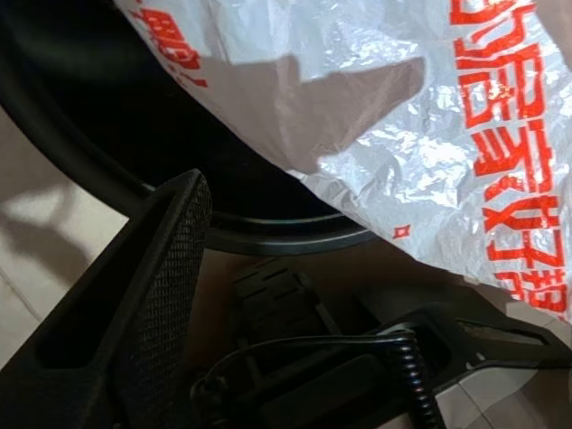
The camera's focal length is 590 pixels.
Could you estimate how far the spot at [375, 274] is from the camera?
65.1 centimeters
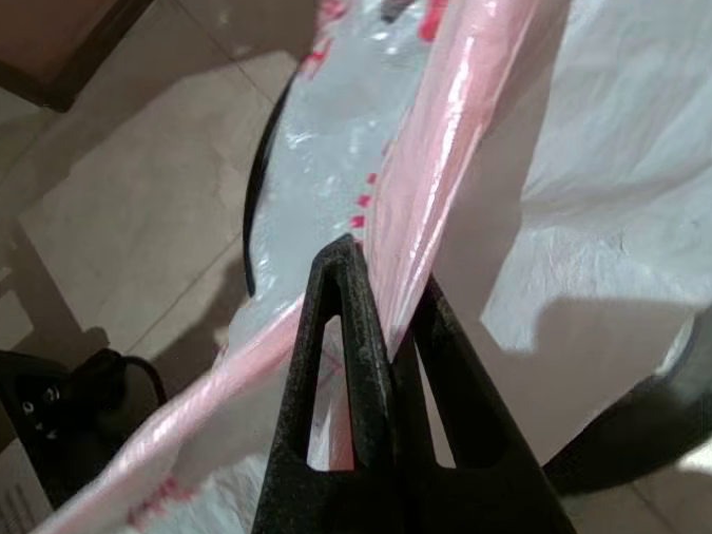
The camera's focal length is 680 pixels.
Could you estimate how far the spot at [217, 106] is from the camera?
70.3 centimeters
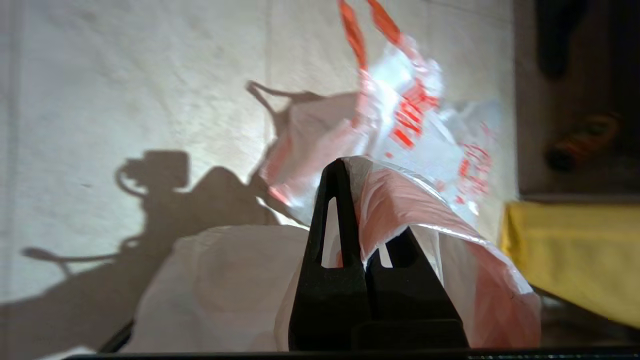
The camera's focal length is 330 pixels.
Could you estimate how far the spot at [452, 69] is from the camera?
64.4 centimeters
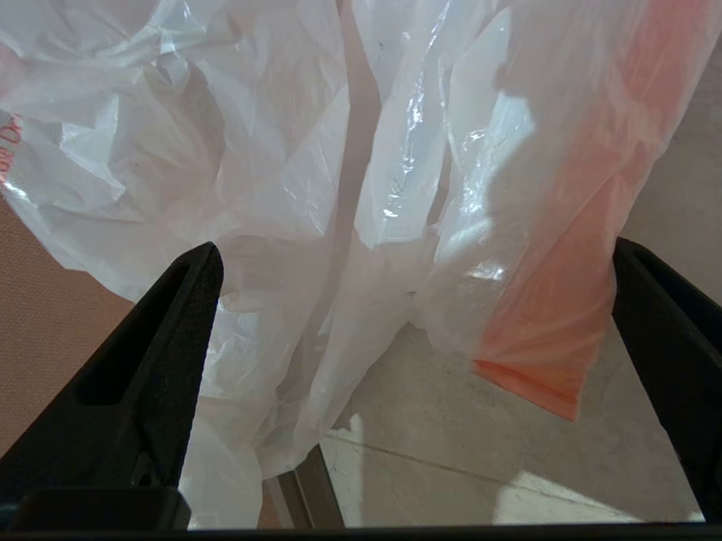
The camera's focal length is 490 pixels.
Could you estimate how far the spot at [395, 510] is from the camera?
32.8 centimeters
